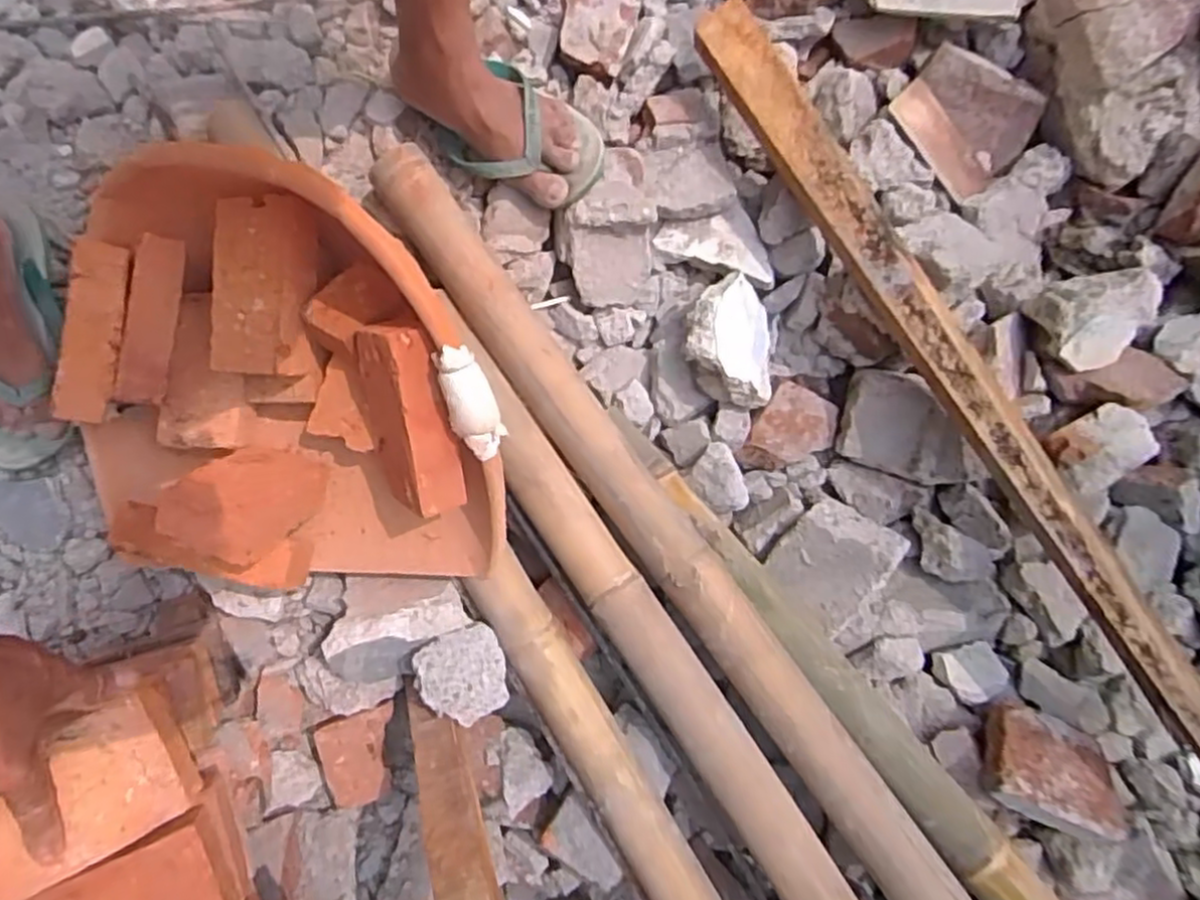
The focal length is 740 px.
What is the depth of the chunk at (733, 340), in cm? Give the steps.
Edges: (733, 271), (732, 405)
Physical size ≈ 14.4 cm
Size in pixels = √((733 - 732)² + (405 - 271)²) = 134 px
Depth = focal length × physical size / size in pixels = 740 × 14.4 / 134 = 79.5 cm
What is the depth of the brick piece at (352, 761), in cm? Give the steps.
Edges: (355, 714), (355, 808)
Physical size ≈ 8.9 cm
Size in pixels = 808 - 714 = 94 px
Depth = focal length × physical size / size in pixels = 740 × 8.9 / 94 = 70.1 cm
